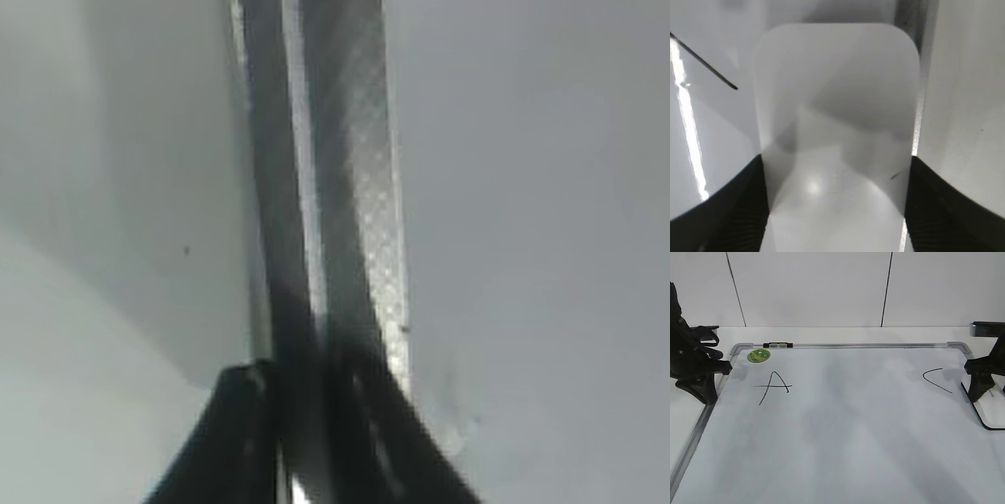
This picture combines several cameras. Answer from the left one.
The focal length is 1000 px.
With 0.032 m more along my pointing direction, would I still be short of the frame strip at <329, 29>? Answer yes or no.
Answer:
No
Does the hand's line of travel pass the frame strip at <329, 29> at a distance of 0.037 m or less? Answer yes or no.
Answer:
No
